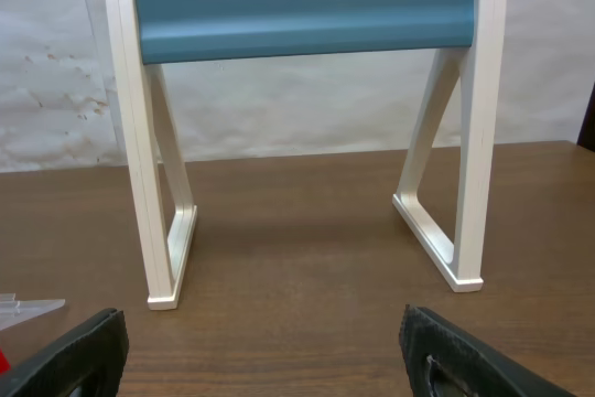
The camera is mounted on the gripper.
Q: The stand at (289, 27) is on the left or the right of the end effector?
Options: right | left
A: right
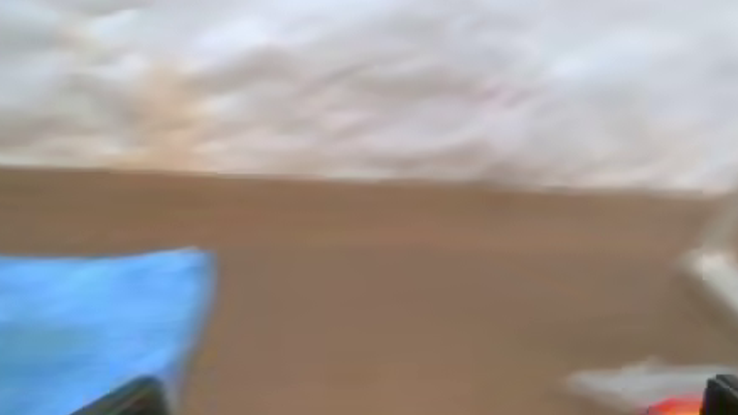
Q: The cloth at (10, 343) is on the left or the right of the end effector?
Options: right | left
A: left
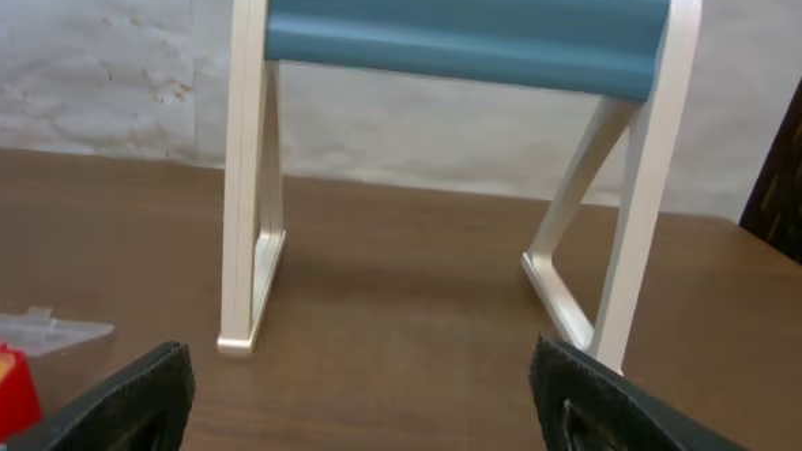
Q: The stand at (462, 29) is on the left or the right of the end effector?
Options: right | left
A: right
